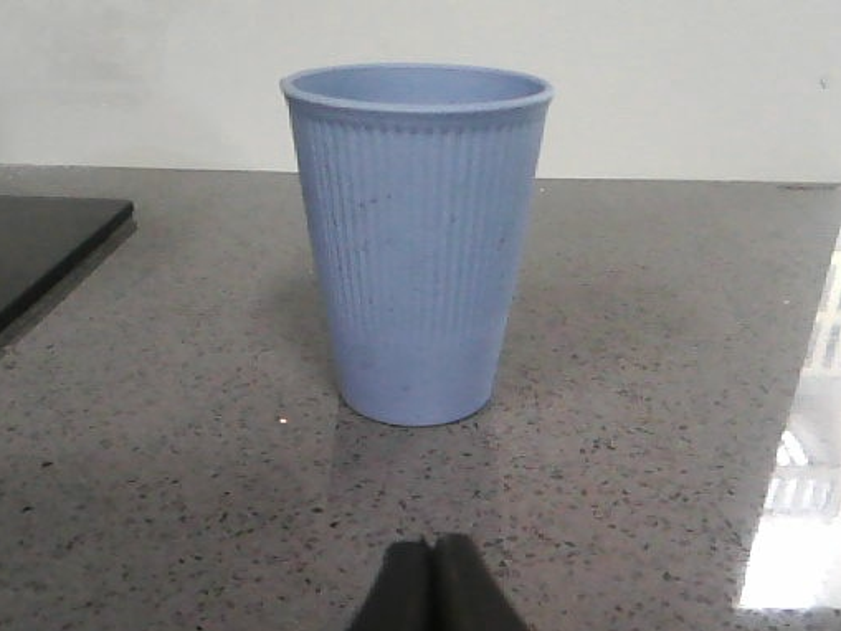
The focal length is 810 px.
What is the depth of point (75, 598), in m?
0.200
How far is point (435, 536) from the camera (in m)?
0.224
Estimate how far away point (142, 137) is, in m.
0.550
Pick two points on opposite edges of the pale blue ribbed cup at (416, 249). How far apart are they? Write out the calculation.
Real size ≈ 12.3 cm
Edges: (416, 65), (416, 425)
Size in the image = 425 − 65 = 360 px
